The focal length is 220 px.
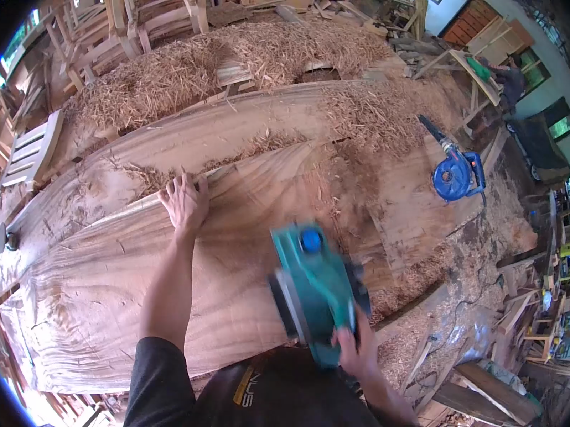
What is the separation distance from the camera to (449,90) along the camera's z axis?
2.378m

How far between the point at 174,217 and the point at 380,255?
1.585 ft

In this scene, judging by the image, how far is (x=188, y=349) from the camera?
37.7cm

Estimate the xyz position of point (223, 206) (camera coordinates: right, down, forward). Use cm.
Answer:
(-13.8, -1.5, 47.9)

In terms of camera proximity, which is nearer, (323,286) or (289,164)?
(323,286)

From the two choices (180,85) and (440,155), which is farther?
(440,155)

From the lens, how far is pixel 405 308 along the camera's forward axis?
1202 millimetres

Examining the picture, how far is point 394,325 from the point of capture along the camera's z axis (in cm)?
121.4

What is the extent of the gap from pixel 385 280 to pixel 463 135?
3.109m

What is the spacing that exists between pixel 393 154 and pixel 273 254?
1.685 feet

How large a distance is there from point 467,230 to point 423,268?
916 millimetres

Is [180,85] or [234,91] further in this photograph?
[234,91]

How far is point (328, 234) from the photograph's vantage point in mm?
495

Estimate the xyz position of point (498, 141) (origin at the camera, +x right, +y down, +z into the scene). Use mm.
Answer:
(3088, -1086, 1901)

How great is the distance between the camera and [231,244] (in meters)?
0.461

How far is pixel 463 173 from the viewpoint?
519 mm

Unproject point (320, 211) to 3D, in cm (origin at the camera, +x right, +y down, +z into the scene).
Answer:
(8.2, -0.4, 50.1)

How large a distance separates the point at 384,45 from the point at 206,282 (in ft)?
4.723

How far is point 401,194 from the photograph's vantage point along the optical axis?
0.609 meters

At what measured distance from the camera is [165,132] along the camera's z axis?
1.770 ft

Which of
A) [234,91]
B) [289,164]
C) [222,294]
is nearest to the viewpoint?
[222,294]

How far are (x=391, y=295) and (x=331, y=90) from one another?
4.604 feet

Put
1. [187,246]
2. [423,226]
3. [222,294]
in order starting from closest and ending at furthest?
[187,246], [222,294], [423,226]
